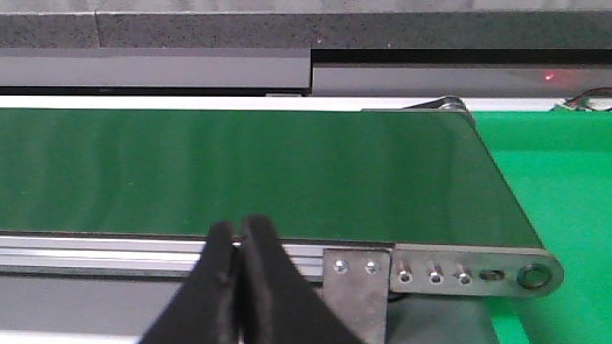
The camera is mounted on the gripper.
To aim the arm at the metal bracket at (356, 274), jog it 0.06 m right and 0.11 m down.
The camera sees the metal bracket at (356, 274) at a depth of 0.29 m.
